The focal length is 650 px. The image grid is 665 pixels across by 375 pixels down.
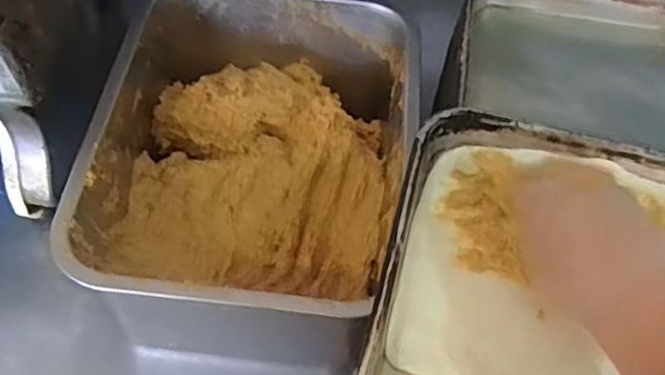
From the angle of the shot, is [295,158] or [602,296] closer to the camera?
[602,296]

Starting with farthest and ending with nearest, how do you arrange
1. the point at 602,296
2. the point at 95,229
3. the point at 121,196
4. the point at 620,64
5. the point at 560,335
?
the point at 620,64, the point at 121,196, the point at 95,229, the point at 560,335, the point at 602,296

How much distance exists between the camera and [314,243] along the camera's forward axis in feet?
1.94

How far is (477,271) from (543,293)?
67 millimetres

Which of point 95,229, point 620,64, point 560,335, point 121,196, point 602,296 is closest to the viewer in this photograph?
point 602,296

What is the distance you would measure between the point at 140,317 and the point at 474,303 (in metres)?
0.31

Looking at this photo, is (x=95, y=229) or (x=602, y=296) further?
(x=95, y=229)

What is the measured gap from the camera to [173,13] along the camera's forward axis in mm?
640

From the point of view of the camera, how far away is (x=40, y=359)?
1.821ft

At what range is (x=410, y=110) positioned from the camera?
1.854ft

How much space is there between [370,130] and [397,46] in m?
0.09

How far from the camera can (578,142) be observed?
0.48 meters

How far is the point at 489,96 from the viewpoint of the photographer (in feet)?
1.91

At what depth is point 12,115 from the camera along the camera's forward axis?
543mm

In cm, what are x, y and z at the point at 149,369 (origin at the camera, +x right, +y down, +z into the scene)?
(-16.0, 15.9, 54.3)

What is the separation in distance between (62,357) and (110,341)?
0.05m

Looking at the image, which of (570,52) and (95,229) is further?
(570,52)

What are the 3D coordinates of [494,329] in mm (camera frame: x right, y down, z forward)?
(97, 87, 389)

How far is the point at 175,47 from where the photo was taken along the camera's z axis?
25.84 inches

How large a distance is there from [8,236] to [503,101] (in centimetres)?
48.0

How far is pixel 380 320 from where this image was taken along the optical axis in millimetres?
368

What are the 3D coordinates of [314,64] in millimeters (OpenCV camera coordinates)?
(-20, -127, 704)

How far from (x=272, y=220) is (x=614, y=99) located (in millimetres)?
319
